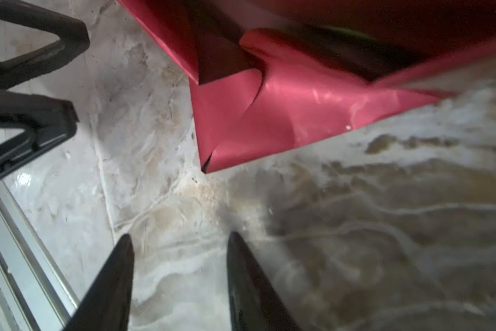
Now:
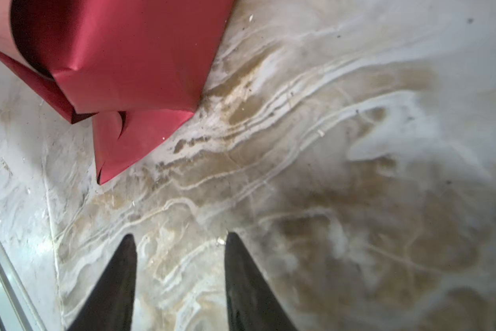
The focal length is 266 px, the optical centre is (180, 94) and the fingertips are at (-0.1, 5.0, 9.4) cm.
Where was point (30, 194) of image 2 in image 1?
[70, 160]
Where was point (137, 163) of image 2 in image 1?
[281, 155]
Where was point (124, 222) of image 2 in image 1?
[250, 233]
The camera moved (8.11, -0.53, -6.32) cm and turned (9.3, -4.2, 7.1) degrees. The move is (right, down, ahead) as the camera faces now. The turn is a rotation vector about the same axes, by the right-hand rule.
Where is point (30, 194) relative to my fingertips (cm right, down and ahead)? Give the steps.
Same point in image 1: (70, 160)
Lens distortion: small
Without the rotation = (70, 160) rotated by (-9.3, 4.2, -7.1) degrees = (98, 218)
Shift in x = 98 − 30 = 68 px
Pixels from centre = 98 − 180 = -82 px
Depth = (focal length × move right − pixels from centre × move ahead) / shift = (266 × 8.11 − (-82) × (-6.32)) / 68 = (2157.26 − 518.24) / 68 = 1639.02 / 68 = 24.1 cm
Right of the camera ≈ -13.7 cm
Down from the camera ≈ 8.5 cm
Offset = (right, down, depth) − fingertips = (-13.7, 8.5, 24.1) − (-0.1, 5.0, 9.4) = (-13.6, 3.5, 14.7) cm
Between the fingers? no
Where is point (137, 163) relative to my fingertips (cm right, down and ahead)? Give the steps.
Same point in image 1: (281, 155)
Lens distortion: small
Without the rotation = (281, 155) rotated by (-9.3, 4.2, -7.1) degrees = (320, 190)
Shift in x = 320 − 137 = 183 px
Pixels from centre = 320 − 180 = 140 px
Depth = (focal length × move right − pixels from centre × move ahead) / shift = (266 × 8.11 − 140 × (-6.32)) / 183 = (2157.26 − (-884.8)) / 183 = 3042.06 / 183 = 16.6 cm
Right of the camera ≈ -2.7 cm
Down from the camera ≈ 4.0 cm
Offset = (right, down, depth) − fingertips = (-2.7, 4.0, 16.6) − (-0.1, 5.0, 9.4) = (-2.6, -1.0, 7.2) cm
Between the fingers? no
